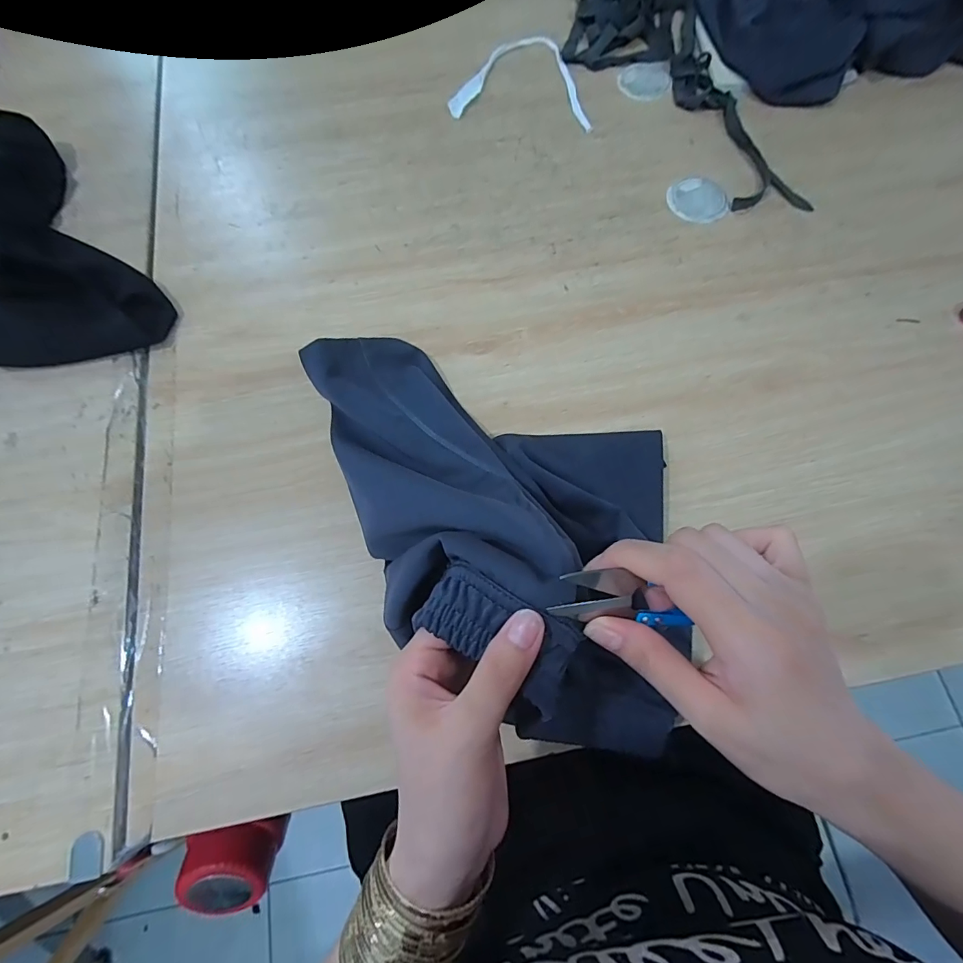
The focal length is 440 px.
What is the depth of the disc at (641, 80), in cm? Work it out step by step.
Endpoints: (616, 82), (671, 82)
True span ≈ 6.9 cm
Apparent span = 671 − 616 = 55 px
Depth = focal length × true span ÷ apparent span = 440 × 6.9 ÷ 55 = 55.2 cm
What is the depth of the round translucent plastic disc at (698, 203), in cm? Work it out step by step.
Endpoints: (666, 200), (730, 200)
True span ≈ 7.2 cm
Apparent span = 730 − 666 = 64 px
Depth = focal length × true span ÷ apparent span = 440 × 7.2 ÷ 64 = 49.5 cm
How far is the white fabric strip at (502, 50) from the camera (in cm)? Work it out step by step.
Endpoints: (447, 106), (589, 121)
True span ≈ 17.9 cm
Apparent span = √((589 − 447)² + (121 − 106)²) = 143 px
Depth = focal length × true span ÷ apparent span = 440 × 17.9 ÷ 143 = 55.1 cm
